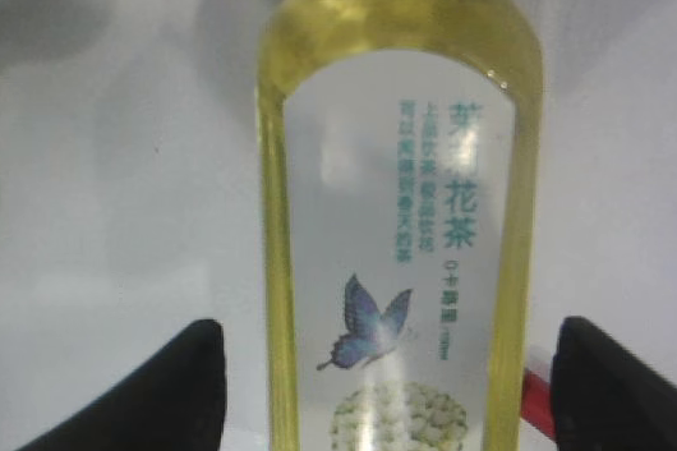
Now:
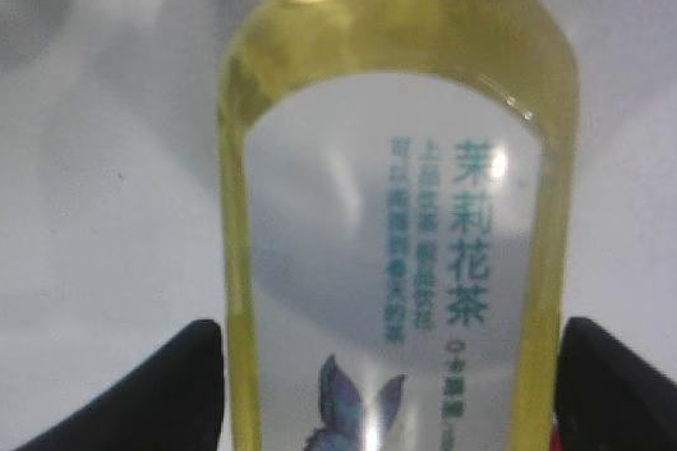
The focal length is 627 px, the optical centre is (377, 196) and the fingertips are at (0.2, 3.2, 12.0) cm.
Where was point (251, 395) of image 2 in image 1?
[287, 310]
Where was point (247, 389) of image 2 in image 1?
[284, 305]
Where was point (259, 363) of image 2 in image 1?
[295, 282]
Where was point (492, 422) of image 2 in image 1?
[479, 326]
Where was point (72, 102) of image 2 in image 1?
[119, 86]
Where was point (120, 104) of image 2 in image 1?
[163, 87]
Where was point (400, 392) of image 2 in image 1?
[407, 303]
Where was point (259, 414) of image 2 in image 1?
[294, 326]
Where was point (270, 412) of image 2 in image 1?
[303, 323]
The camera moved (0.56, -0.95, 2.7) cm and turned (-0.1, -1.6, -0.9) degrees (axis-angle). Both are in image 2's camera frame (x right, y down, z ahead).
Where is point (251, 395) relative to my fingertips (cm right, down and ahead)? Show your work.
Match in image 1: (287, 310)
Lens distortion: small
Without the rotation = (287, 310) rotated by (0.1, 1.6, 0.9) degrees = (303, 307)
Disparity in y = 307 - 395 = -88 px
Pixels from centre = 307 - 196 = 111 px
Depth = (focal length * move down - pixels from centre * move ahead) / disparity = (627 * (-0.95) - 111 * 2.7) / (-88) = (-595.65 - 299.7) / (-88) = -895.35 / (-88) = 10.2 cm
Right of the camera = (x - centre x) * depth / focal length = (251 - 377) * 10.2 / 627 = -2.0 cm
Down from the camera = (y - centre y) * depth / focal length = (395 - 196) * 10.2 / 627 = 3.2 cm
Offset = (right, down, depth) - fingertips = (-2.0, 3.2, 10.2) - (0.2, 3.2, 12.0) = (-2.2, 0.0, -1.8) cm
Between the fingers? maybe
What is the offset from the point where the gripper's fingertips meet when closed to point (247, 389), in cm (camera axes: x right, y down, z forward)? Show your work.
Match in image 1: (284, 305)
Lens distortion: small
Without the rotation = (284, 305) rotated by (0.1, 1.6, 0.9) degrees = (300, 302)
Disparity in y = 302 - 389 = -87 px
Pixels from centre = 302 - 196 = 106 px
Depth = (focal length * move down - pixels from centre * move ahead) / disparity = (627 * (-0.95) - 106 * 2.7) / (-87) = (-595.65 - 286.2) / (-87) = -881.85 / (-87) = 10.1 cm
Right of the camera = (x - centre x) * depth / focal length = (247 - 377) * 10.1 / 627 = -2.1 cm
Down from the camera = (y - centre y) * depth / focal length = (389 - 196) * 10.1 / 627 = 3.1 cm
Offset = (right, down, depth) - fingertips = (-2.1, 3.1, 10.1) - (0.2, 3.2, 12.0) = (-2.3, -0.1, -1.9) cm
Between the fingers? maybe
